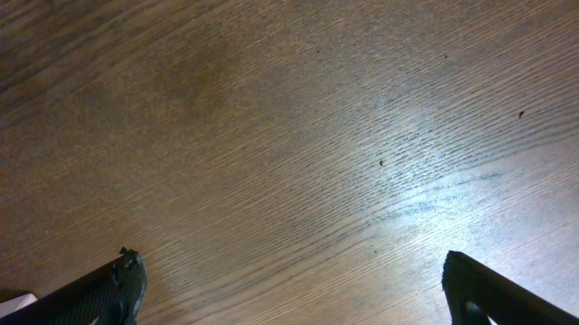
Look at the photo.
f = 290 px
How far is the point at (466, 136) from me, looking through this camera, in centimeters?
roughly 18.6 cm
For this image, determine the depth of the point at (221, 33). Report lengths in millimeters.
roughly 143 mm
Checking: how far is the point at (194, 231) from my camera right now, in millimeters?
roughly 182 mm
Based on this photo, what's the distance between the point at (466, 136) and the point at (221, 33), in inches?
roughly 6.3 in
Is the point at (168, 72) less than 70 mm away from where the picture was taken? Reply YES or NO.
NO
